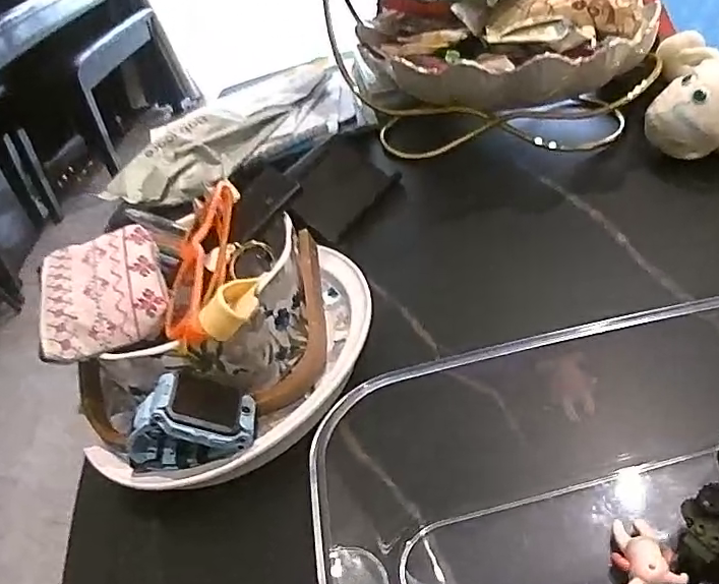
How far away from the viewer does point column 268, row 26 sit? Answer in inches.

Close to 96.4in.

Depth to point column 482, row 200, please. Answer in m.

Around 0.494m.

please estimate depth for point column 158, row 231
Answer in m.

Depth: 0.418m.

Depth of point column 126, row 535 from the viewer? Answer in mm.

About 332mm from the camera.

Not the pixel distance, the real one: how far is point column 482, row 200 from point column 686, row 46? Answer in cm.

Straight line: 24.4cm.

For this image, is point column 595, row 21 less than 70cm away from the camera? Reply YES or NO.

YES.

